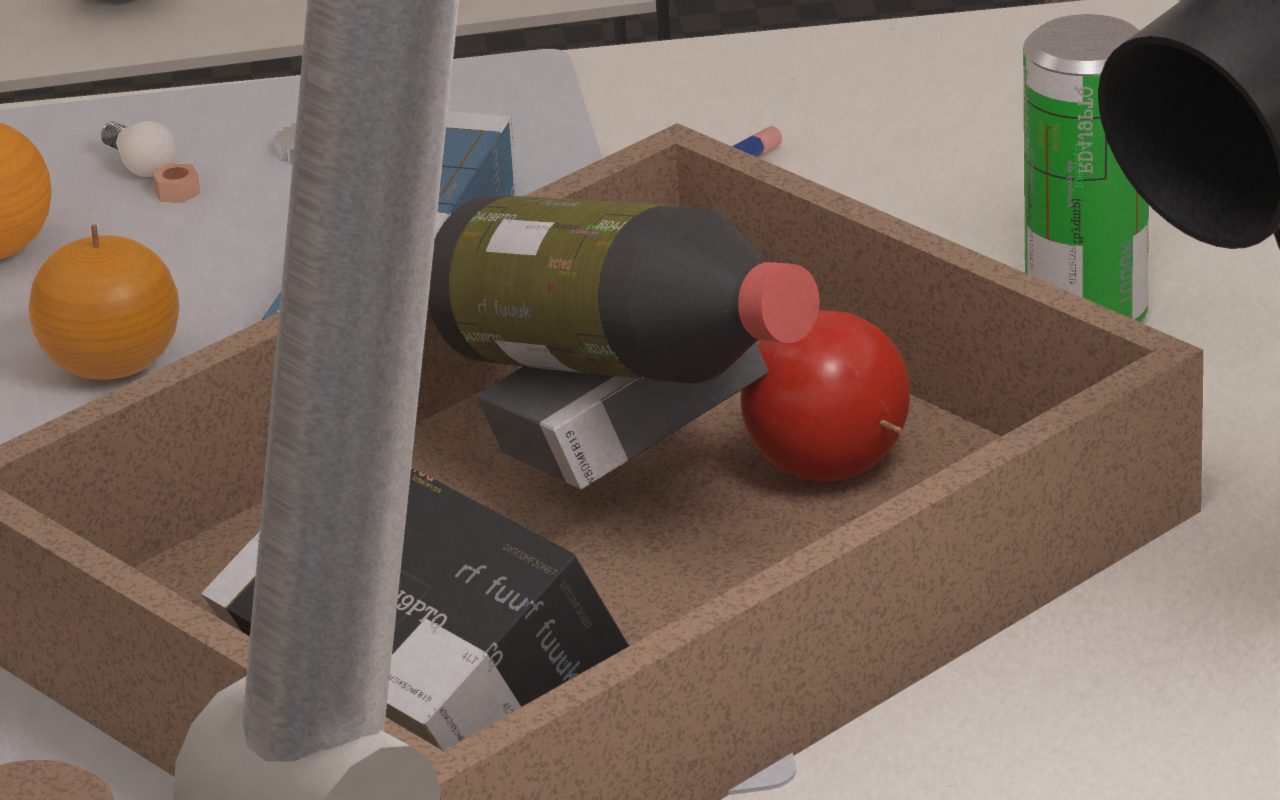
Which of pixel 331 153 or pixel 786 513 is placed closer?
pixel 331 153

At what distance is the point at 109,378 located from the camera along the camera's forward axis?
191.5 centimetres

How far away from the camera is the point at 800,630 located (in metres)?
1.64

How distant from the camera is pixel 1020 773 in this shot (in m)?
1.64

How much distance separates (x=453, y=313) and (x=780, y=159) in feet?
1.08

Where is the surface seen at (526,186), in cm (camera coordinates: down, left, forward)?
(-9.9, 5.2, 206.3)

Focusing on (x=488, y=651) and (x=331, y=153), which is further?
(x=488, y=651)

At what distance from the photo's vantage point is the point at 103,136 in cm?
210.0

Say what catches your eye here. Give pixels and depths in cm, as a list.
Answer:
- can [1079,171]: 187.1 cm
- bottle [610,288]: 171.3 cm

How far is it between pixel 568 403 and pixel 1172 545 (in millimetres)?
247

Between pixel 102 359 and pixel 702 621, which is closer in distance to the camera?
pixel 702 621

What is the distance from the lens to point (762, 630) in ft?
5.32

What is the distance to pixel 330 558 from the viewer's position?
4.147ft

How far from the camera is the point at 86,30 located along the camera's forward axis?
10.271 ft

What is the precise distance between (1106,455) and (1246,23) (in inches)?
10.13

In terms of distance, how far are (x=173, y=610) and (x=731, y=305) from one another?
9.55 inches

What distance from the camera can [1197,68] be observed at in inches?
63.05

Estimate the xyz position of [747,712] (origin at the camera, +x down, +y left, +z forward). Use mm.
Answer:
(114, -39, 1633)
